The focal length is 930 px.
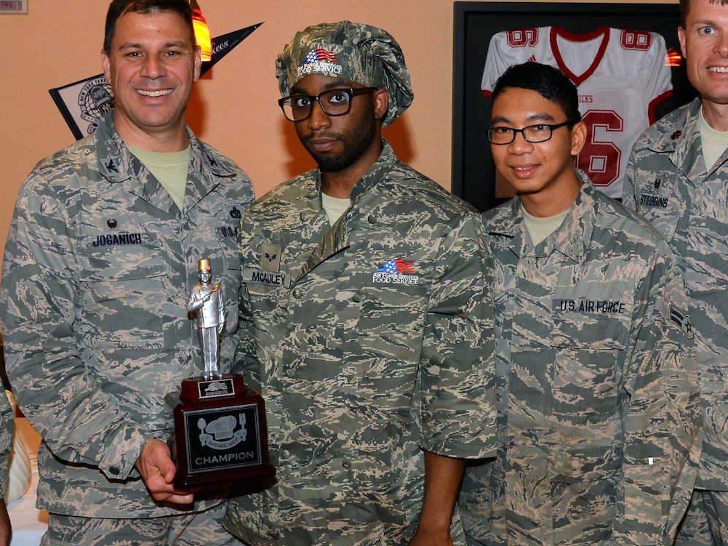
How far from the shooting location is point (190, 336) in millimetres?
2123

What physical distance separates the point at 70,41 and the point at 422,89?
5.38 ft

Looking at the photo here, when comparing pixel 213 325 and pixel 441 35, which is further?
pixel 441 35

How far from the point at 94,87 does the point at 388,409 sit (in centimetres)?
284

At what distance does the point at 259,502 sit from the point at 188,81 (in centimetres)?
99

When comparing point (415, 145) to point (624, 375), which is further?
point (415, 145)

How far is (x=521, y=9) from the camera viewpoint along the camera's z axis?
4353mm

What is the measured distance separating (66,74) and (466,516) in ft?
9.86

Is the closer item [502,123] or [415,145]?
[502,123]

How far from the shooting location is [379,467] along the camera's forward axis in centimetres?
201

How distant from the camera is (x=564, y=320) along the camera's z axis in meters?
2.06

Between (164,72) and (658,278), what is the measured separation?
3.90ft

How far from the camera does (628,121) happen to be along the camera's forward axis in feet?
14.6

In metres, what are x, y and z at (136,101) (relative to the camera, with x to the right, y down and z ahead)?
(-0.52, -0.39, 2.12)

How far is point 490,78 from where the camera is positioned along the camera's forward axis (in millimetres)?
4388

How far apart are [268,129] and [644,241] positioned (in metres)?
2.62

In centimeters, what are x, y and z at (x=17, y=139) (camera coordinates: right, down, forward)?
(-161, -62, 424)

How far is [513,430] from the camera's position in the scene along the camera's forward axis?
2.11 metres

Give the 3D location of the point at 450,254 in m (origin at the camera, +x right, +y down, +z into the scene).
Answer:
(0.18, -0.04, 1.98)

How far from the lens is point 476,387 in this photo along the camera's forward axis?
1.97 metres

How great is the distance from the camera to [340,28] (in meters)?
2.02
